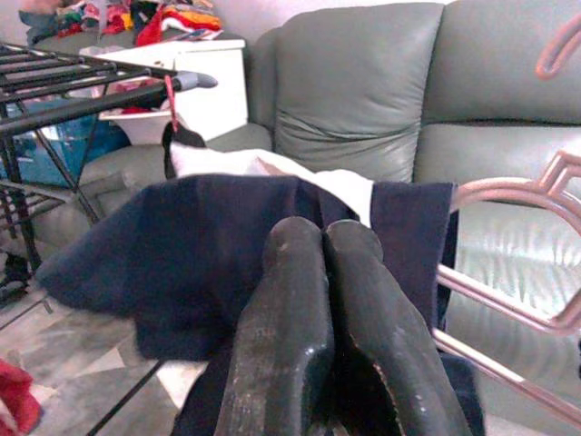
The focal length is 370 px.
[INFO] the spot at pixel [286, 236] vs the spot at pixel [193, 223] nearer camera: spot at pixel [286, 236]
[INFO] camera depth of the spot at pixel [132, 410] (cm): 92.6
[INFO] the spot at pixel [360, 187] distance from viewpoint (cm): 21.0
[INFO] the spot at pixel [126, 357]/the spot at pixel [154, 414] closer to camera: spot at pixel [154, 414]
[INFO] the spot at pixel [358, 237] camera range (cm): 8.5
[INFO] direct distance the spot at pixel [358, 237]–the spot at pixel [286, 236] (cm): 1.7
